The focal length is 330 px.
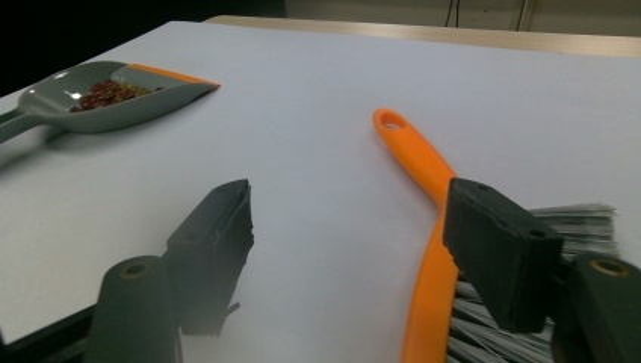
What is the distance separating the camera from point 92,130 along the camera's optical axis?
0.314 m

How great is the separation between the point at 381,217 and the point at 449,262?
1.89 inches

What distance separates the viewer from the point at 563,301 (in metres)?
0.064

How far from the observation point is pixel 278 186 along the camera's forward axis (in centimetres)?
21.9

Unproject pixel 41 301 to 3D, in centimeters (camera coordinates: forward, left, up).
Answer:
(18.2, 15.5, -6.7)

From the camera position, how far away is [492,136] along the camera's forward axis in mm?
223

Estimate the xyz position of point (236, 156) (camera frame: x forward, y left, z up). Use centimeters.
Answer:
(25.1, 6.3, 1.9)

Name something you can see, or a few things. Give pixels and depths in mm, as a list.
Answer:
- brush handle (434, 277): 146 mm
- dustpan (106, 94): 375 mm

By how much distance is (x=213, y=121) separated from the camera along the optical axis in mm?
297

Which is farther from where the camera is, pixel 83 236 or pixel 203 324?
pixel 83 236

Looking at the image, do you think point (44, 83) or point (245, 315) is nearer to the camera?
point (245, 315)

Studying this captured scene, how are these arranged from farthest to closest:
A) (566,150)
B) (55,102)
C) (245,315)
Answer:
(55,102) > (566,150) > (245,315)

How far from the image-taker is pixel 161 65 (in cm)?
42.7

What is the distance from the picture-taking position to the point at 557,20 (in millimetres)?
1142

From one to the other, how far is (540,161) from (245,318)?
0.193 meters

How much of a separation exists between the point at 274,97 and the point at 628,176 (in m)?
0.263

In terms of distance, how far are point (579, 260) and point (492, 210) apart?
19mm

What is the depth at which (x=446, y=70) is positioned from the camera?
0.986 ft
